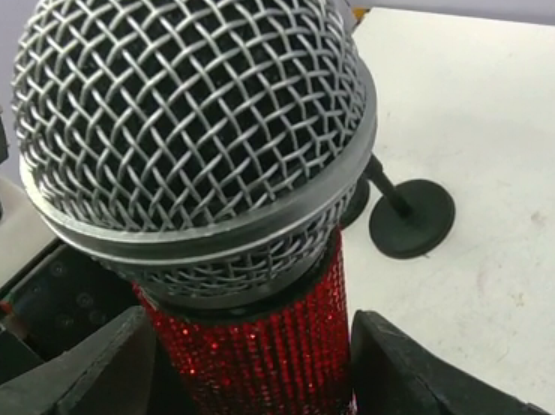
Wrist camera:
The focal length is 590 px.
(1) Give an estimate of the distance between the spot at (8, 336) and the spot at (396, 397). [inches]
Solution: 5 inches.
(2) How far is the spot at (171, 131) to the spot at (296, 258) (inches)?
Solution: 1 inch.
(3) Depth to the spot at (396, 397), please. [inches]
Solution: 4 inches.
(4) Work out how far the spot at (8, 336) is from the camera's viewpoint. [inches]
Solution: 7 inches.
